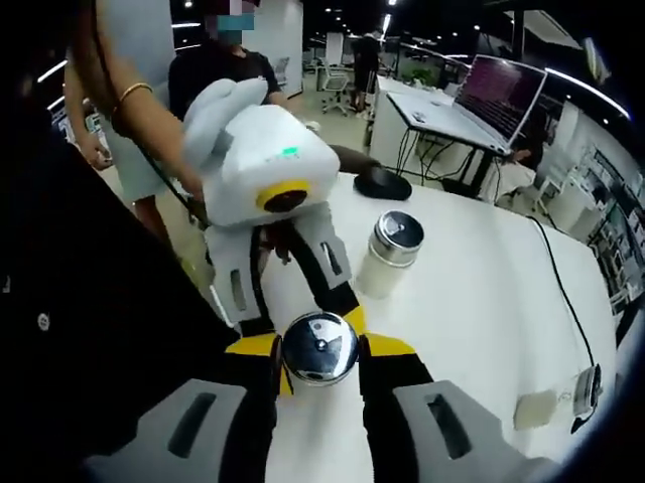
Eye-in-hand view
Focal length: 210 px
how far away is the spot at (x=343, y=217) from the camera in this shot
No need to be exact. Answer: 0.30 meters
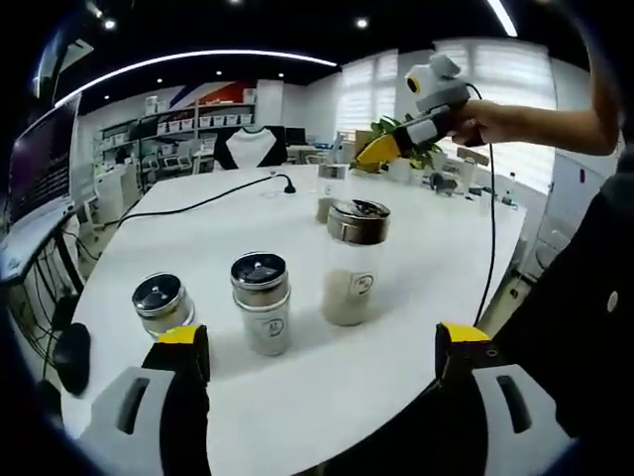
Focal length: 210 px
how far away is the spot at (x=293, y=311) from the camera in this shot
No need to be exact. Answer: 0.22 meters
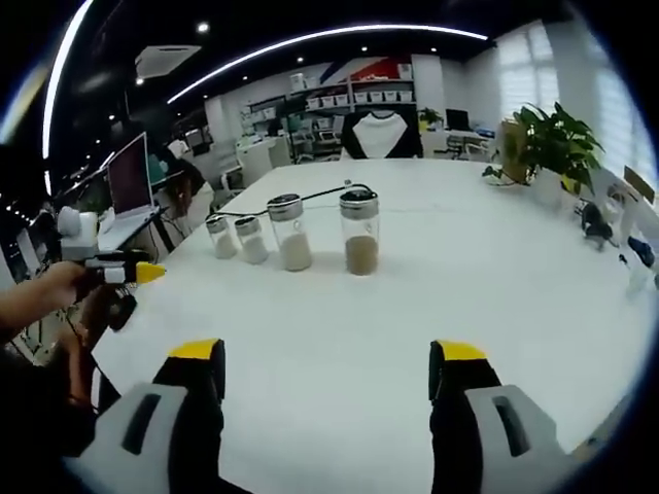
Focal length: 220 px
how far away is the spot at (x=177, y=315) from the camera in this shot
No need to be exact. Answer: 0.31 meters
